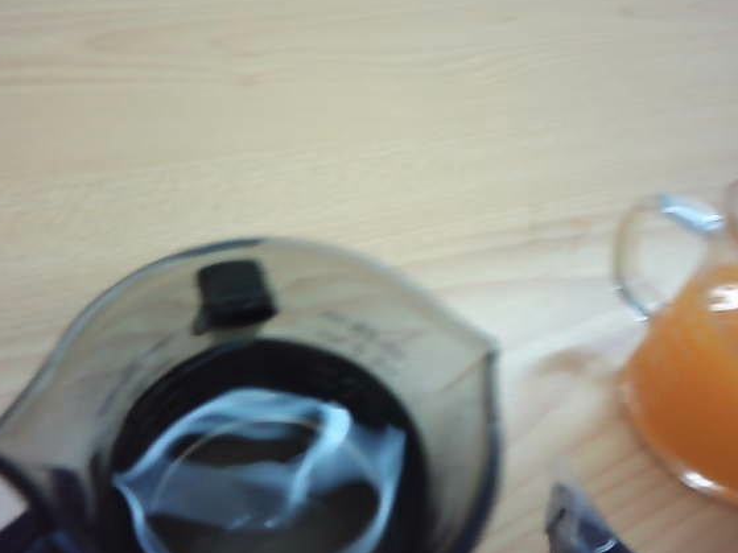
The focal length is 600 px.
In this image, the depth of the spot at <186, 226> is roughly 0.183 meters.
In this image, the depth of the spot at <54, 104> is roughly 0.215 meters.
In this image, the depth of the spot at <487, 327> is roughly 0.174 meters.
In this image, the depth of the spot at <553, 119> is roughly 0.264 meters.
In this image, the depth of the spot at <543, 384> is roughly 0.163 meters.
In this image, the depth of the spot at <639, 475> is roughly 0.149 meters.
